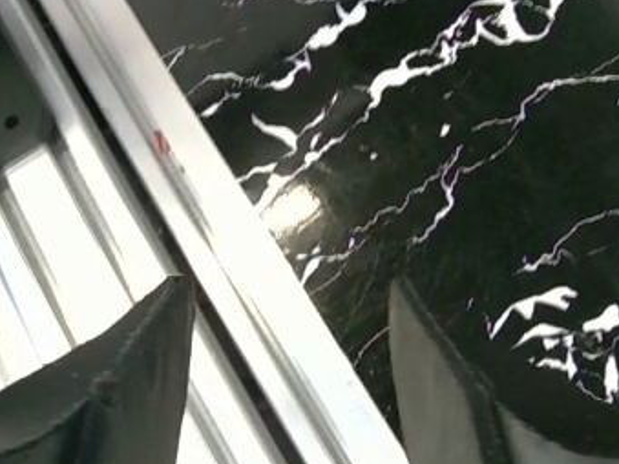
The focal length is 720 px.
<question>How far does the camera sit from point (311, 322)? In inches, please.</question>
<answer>Approximately 10.9 in.</answer>
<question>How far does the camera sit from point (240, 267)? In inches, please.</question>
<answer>Approximately 11.2 in.</answer>
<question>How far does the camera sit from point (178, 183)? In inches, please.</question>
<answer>Approximately 11.6 in.</answer>
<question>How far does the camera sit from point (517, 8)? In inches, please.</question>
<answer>Approximately 11.6 in.</answer>
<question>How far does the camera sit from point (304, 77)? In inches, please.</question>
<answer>Approximately 11.7 in.</answer>
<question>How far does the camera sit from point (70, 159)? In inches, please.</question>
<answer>Approximately 12.0 in.</answer>
